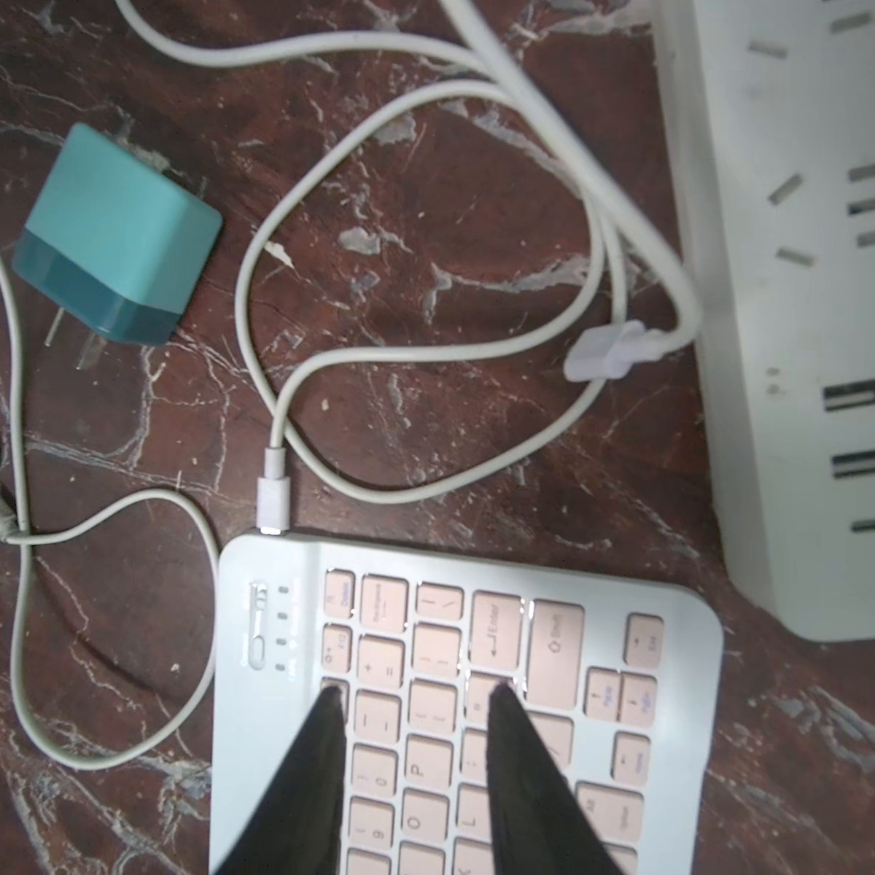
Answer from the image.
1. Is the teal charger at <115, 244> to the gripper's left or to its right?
left
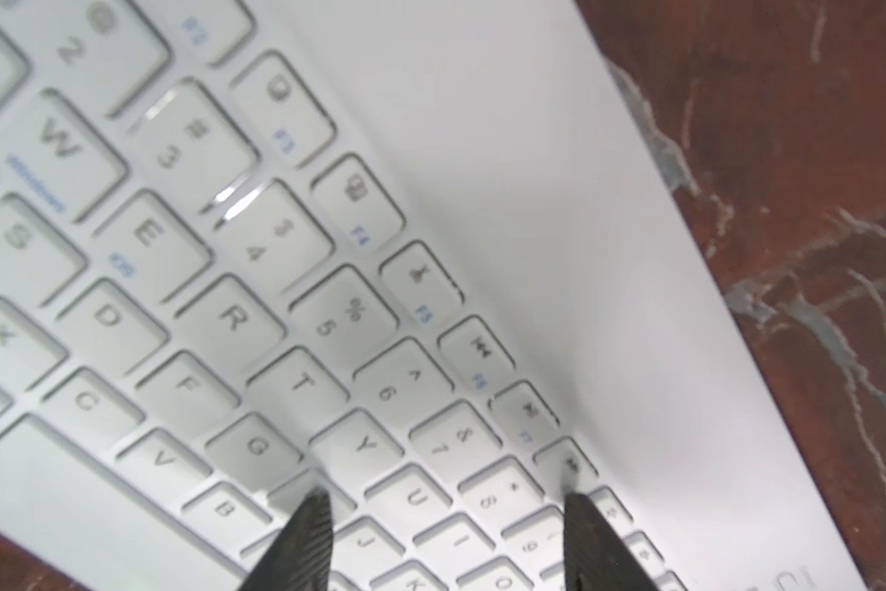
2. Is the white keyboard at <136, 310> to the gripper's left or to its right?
left
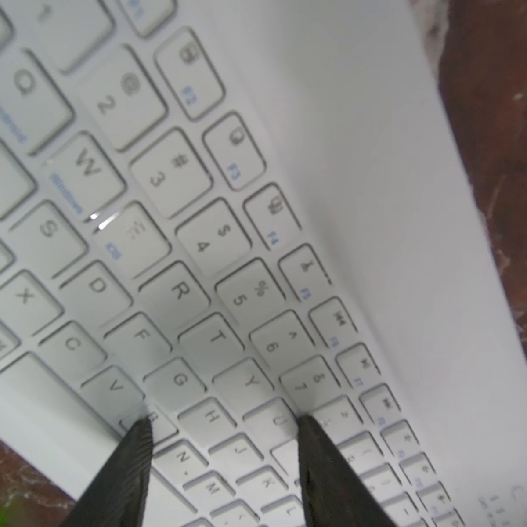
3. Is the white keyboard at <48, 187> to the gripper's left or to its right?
left
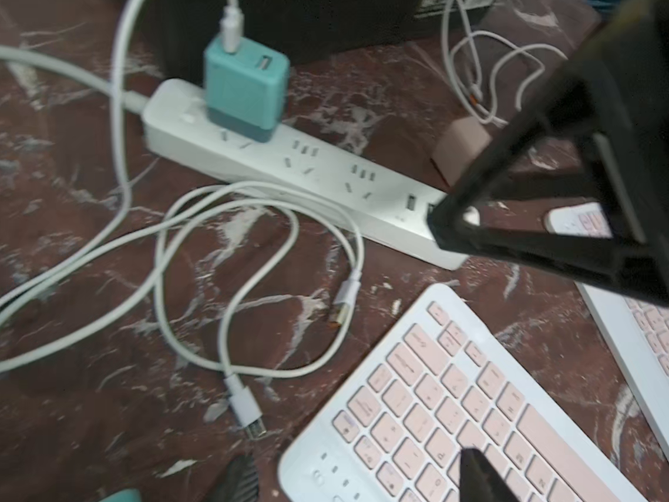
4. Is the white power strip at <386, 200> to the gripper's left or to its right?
right
